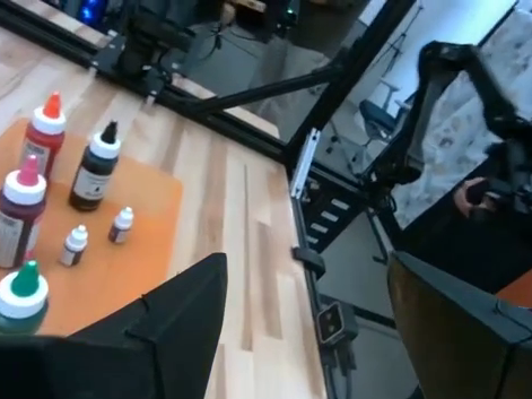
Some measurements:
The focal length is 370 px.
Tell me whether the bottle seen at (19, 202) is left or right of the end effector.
left
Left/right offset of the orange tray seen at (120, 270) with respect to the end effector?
left by 18.2 centimetres
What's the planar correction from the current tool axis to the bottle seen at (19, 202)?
left by 21.7 centimetres / down by 4.1 centimetres
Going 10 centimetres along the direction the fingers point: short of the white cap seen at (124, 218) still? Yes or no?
yes
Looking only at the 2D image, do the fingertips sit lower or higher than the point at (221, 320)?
higher
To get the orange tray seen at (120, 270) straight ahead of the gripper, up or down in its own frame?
down
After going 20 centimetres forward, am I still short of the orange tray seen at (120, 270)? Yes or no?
yes
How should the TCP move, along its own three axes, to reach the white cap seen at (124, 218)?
left by 17.9 centimetres / down by 9.4 centimetres / forward by 27.7 centimetres
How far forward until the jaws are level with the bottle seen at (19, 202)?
about 17.8 centimetres
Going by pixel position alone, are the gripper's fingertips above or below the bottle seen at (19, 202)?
below
